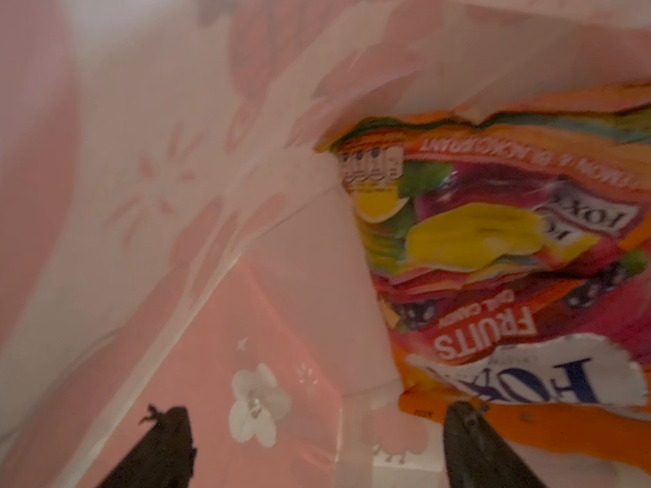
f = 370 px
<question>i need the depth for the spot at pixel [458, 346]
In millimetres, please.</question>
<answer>172mm</answer>
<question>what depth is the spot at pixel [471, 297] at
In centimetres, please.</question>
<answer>16.3cm</answer>
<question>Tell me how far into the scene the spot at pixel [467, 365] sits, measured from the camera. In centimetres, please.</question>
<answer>17.3cm</answer>
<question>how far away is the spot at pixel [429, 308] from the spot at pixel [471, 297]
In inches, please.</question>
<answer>0.7in</answer>
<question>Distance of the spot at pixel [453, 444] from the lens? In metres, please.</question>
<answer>0.094m</answer>
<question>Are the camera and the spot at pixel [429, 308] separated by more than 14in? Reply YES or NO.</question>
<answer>NO</answer>
